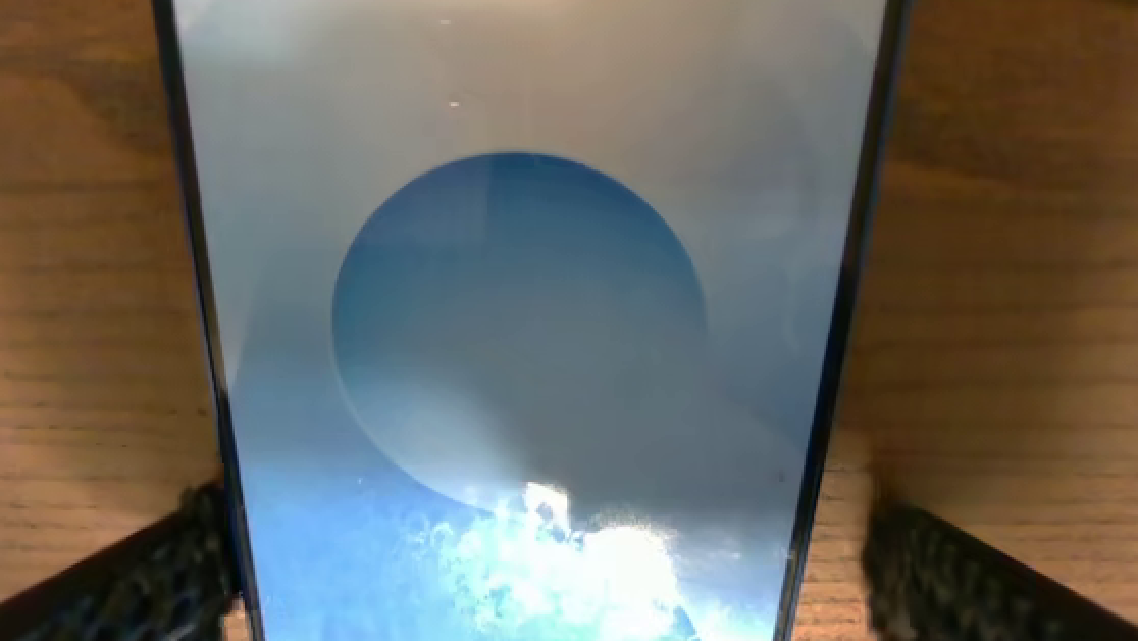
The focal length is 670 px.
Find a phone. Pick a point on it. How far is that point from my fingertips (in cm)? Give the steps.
Where the fingertips would meet: at (549, 543), depth ≈ 9.5 cm
Phone: at (531, 141), depth ≈ 7.1 cm
Ahead = object depth - fingertip depth = 7.1 - 9.5 = -2.4 cm
Right of the fingertips ≈ -0.2 cm
Down from the fingertips ≈ -5.1 cm
Straight-line distance = √(ahead² + right² + down²) = √((-2.4)² + (-0.2)² + (-5.1)²) = 5.6 cm
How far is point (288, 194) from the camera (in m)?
0.073
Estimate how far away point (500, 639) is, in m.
0.092
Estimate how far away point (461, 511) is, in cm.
8.5
